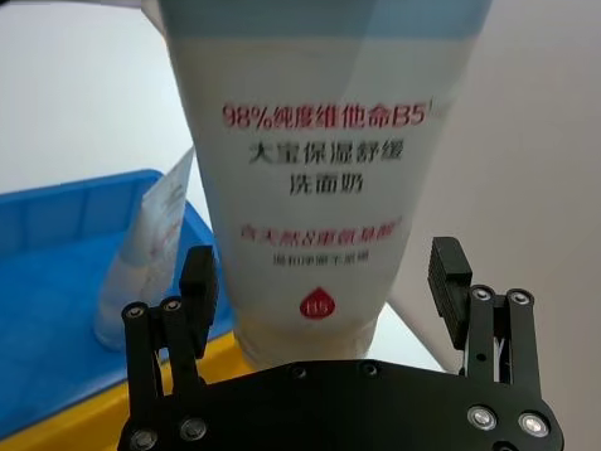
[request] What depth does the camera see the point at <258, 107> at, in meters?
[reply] 0.10 meters.
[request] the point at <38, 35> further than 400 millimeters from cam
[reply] Yes.
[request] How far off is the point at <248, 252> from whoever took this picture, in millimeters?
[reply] 132 millimeters.
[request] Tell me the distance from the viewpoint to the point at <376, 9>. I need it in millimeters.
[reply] 84 millimeters.
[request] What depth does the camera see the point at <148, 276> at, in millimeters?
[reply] 325 millimeters.
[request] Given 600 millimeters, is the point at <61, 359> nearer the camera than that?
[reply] Yes.
